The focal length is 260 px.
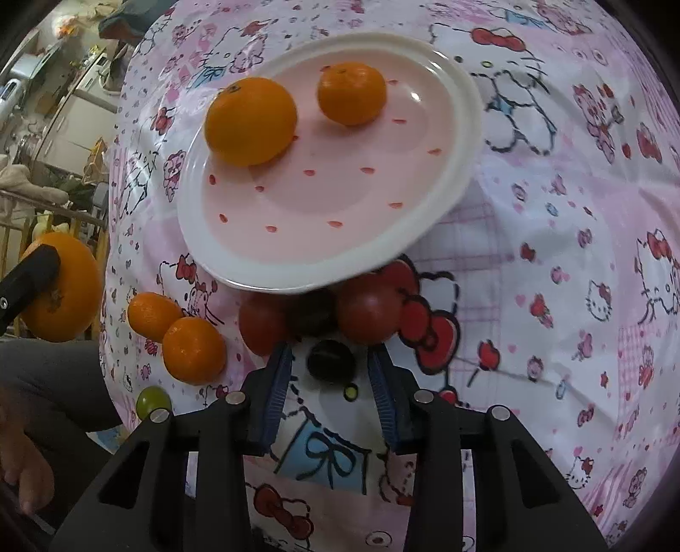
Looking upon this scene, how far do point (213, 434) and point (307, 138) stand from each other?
167 mm

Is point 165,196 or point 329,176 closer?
point 329,176

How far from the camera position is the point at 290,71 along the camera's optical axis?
156 millimetres

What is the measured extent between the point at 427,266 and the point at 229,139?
0.129 meters

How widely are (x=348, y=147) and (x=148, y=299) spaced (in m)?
0.164

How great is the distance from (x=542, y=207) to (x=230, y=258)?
0.161 meters

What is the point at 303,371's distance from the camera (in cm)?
13.1

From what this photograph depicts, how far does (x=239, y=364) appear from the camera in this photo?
0.496ft

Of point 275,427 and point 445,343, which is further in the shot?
point 445,343

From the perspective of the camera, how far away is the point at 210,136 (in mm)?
131

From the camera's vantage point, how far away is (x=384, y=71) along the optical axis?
0.131 metres

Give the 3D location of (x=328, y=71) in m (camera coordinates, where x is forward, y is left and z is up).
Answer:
(0.120, 0.000, 0.126)

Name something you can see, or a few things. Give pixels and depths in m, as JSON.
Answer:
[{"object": "small mandarin", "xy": [352, 94], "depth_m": 0.116}, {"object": "plate", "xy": [323, 263], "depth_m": 0.110}, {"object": "dark grape", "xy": [330, 361], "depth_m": 0.116}, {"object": "green grape", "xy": [153, 401], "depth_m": 0.150}]

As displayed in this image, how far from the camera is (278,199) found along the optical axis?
0.509 feet

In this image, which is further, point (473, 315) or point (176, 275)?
point (176, 275)

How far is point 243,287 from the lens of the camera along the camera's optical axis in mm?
117

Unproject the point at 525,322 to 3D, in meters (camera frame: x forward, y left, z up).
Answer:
(0.089, -0.084, -0.017)

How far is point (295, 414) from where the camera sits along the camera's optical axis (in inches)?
4.97
